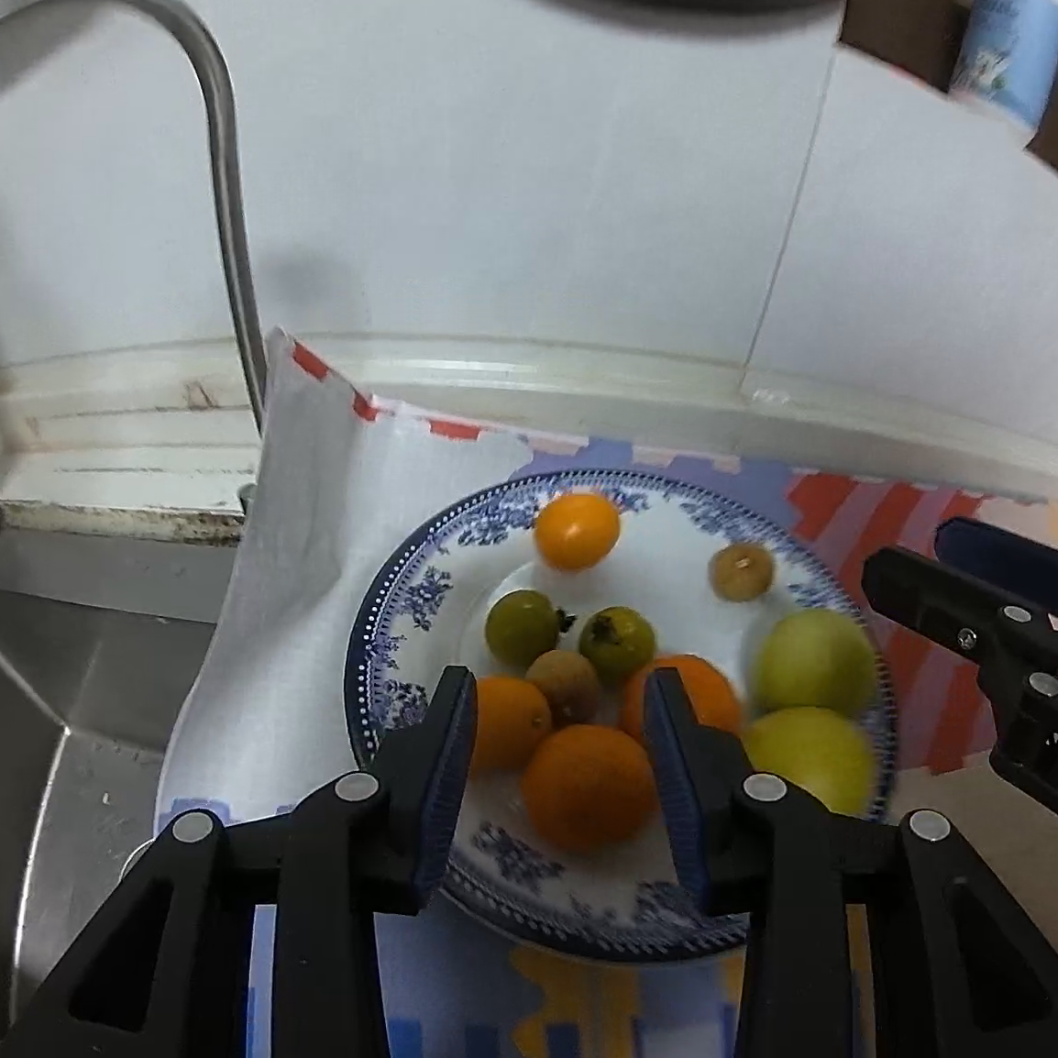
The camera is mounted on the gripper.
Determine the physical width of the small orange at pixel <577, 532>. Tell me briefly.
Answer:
I'd put it at 3.7 cm.
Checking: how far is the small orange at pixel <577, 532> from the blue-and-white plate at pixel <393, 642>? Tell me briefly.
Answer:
Roughly 8.6 cm in a straight line.
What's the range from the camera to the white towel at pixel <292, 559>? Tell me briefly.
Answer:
The depth is 19.9 cm.
